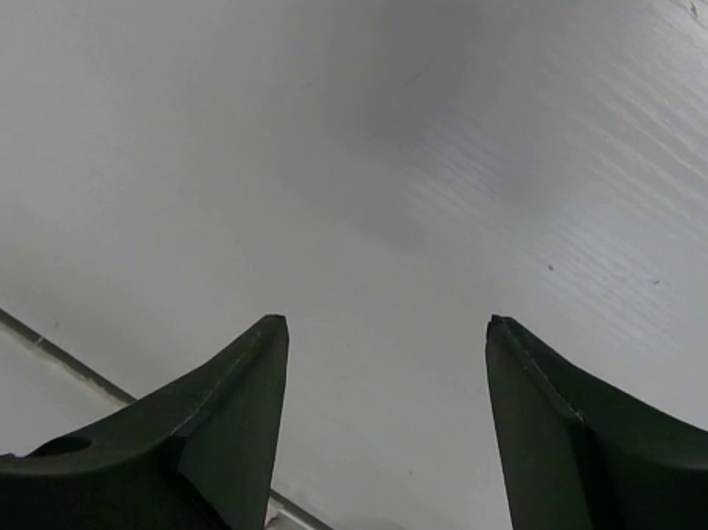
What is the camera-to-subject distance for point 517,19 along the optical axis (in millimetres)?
204

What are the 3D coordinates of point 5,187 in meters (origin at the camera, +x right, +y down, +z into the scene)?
(-0.183, -0.041, 0.331)

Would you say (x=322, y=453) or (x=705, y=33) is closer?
(x=705, y=33)

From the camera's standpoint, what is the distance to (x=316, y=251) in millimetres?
285

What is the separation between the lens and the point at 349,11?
0.732ft

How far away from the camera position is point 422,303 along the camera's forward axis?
11.04 inches

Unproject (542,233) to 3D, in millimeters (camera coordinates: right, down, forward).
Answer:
(76, -13, 243)

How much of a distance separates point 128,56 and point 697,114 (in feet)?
0.75

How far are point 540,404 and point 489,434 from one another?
0.23 m

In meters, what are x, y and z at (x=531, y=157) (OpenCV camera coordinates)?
(0.068, -0.041, 0.228)

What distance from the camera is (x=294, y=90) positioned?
24.7 cm

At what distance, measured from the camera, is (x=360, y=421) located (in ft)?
1.10

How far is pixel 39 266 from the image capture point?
35.5cm

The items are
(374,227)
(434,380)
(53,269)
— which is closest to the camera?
(374,227)

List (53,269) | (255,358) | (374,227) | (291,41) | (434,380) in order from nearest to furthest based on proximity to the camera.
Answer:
1. (255,358)
2. (291,41)
3. (374,227)
4. (434,380)
5. (53,269)

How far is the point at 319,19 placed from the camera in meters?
0.23

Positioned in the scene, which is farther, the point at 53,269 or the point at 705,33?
the point at 53,269

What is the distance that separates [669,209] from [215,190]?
19.4 cm

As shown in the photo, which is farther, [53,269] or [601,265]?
[53,269]

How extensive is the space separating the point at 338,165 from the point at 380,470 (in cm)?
18.4

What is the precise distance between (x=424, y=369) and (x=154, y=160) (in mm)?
161

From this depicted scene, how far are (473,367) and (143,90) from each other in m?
0.20

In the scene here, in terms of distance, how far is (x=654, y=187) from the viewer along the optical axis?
0.22 meters
